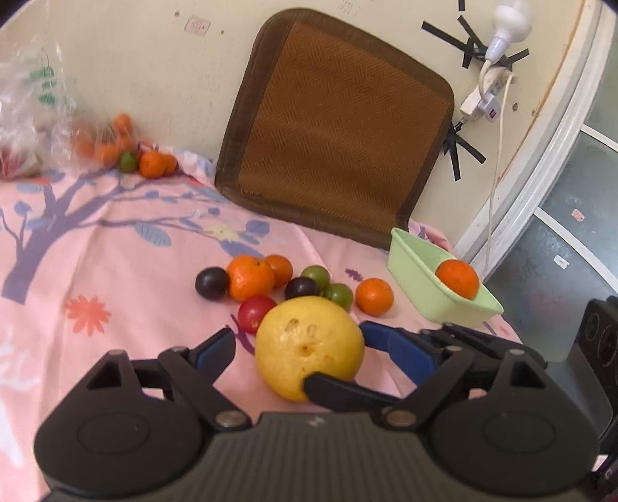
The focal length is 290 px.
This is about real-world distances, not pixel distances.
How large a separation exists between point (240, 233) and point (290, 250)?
0.197 feet

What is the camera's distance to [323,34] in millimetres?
319

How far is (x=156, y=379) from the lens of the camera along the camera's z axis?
83 mm

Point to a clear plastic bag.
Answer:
(27, 108)

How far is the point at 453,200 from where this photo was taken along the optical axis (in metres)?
0.63

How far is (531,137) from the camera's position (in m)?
0.54

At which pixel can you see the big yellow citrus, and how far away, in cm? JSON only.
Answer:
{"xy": [309, 347], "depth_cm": 14.7}

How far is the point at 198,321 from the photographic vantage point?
18.3cm

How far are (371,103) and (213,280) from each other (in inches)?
15.24

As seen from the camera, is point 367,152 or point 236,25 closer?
point 236,25

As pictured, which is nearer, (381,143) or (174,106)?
(174,106)

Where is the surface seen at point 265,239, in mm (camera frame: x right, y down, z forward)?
(-58, -30, 323)

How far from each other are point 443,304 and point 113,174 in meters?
0.43

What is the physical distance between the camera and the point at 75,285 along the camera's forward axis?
0.14 meters

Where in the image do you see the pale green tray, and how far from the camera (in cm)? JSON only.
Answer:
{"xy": [425, 278], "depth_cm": 33.7}

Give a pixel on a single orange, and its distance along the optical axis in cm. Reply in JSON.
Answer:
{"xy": [458, 279], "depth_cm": 39.4}

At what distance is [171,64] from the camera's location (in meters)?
0.29

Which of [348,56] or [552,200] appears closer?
[348,56]

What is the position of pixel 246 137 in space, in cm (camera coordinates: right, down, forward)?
(-10.6, -19.4, 39.7)

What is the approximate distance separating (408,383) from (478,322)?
8.52 inches

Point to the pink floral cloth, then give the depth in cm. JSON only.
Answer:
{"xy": [116, 270], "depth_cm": 17.4}

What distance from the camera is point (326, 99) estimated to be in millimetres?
392
